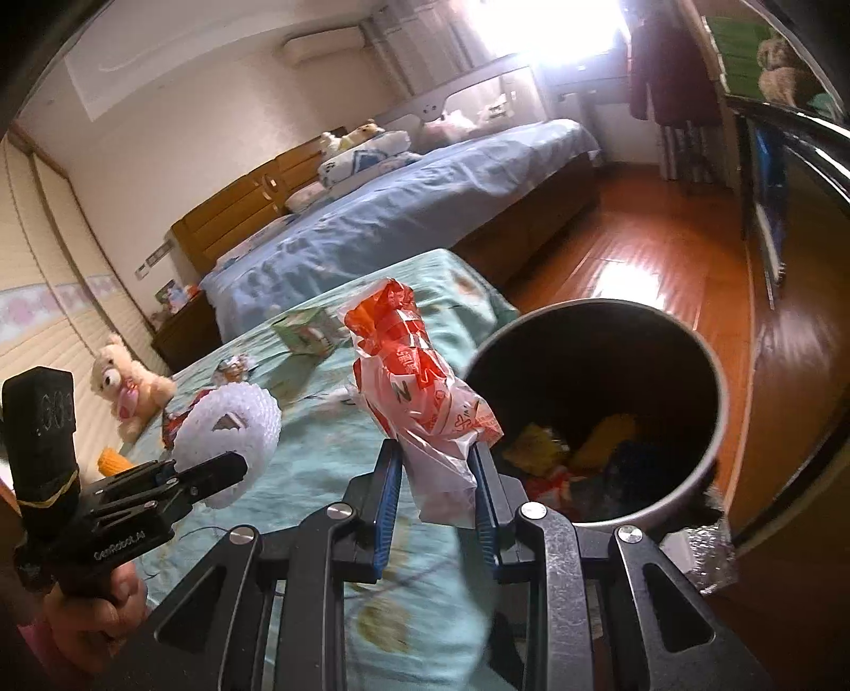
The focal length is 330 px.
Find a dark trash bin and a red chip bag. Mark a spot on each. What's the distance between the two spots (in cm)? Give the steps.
Dark trash bin: at (568, 365), depth ≈ 29.6 cm
Red chip bag: at (408, 387), depth ≈ 11.8 cm
Gap in the image plane ≈ 13.9 cm
Depth gap = 29.6 − 11.8 = 17.8 cm
Straight-line distance = √(gap in the image plane² + depth gap²) = √(13.9² + 17.8²) = 22.6 cm
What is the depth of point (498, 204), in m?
0.944
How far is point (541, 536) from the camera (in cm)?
6.9
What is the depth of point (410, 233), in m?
0.779
